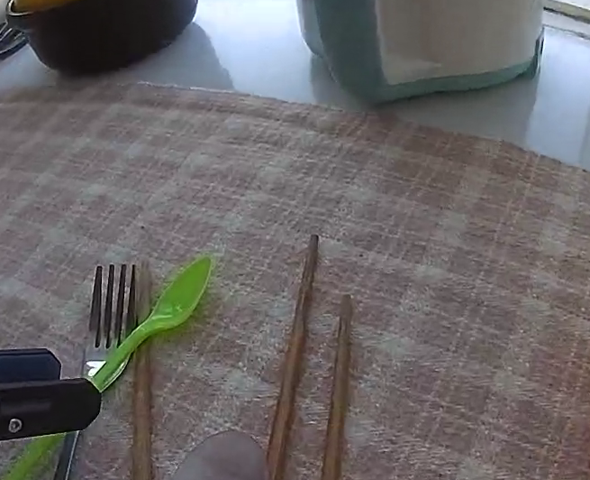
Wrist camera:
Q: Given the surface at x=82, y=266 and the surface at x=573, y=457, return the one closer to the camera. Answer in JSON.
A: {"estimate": "surface at x=573, y=457"}
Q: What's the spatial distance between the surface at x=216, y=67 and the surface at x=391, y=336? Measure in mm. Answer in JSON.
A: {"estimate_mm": 267}
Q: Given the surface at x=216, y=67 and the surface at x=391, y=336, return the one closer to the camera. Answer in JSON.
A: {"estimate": "surface at x=391, y=336"}
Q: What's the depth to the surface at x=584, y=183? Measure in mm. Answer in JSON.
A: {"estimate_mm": 270}
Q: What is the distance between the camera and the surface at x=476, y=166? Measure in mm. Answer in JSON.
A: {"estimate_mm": 284}
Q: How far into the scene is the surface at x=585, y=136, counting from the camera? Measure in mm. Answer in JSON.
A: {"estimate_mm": 303}
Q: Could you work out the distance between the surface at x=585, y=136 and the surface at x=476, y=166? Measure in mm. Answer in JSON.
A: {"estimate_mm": 87}
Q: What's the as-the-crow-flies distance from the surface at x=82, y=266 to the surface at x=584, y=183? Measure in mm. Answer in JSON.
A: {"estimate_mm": 268}
